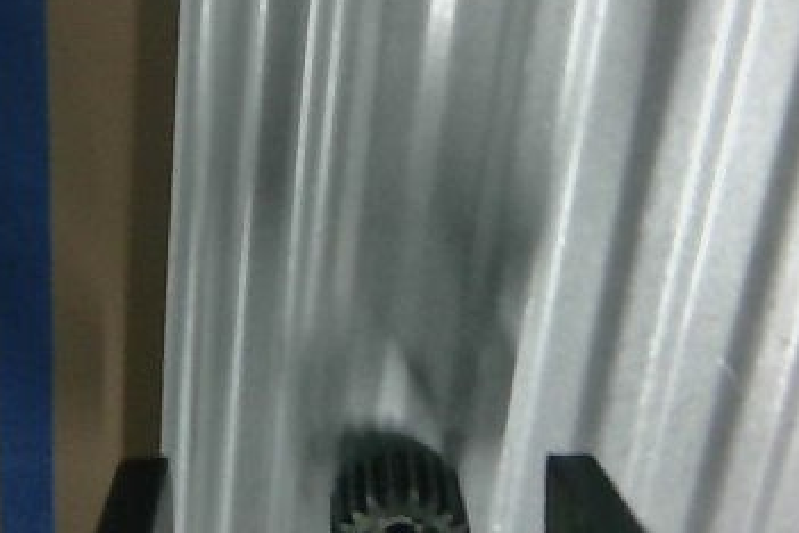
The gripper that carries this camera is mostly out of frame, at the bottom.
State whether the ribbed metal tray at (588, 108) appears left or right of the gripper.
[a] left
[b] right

b

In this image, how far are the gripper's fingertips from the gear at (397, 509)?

0.3 in

